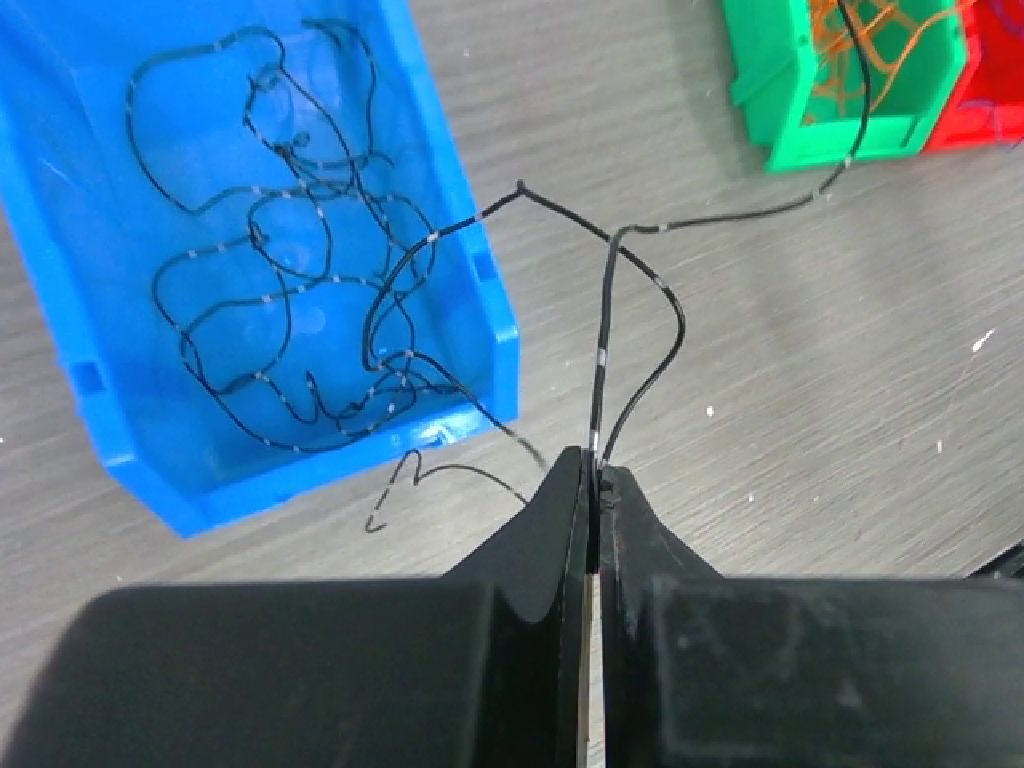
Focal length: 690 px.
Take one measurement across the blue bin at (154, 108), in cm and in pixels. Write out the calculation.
Real size ≈ 15.0 cm
Opposite edges: (32, 278), (446, 130)
Size in pixels = √((446 - 32)² + (278 - 130)²) = 440 px
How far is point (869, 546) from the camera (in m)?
0.470
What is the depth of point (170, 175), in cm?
33.6
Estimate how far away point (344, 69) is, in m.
0.363
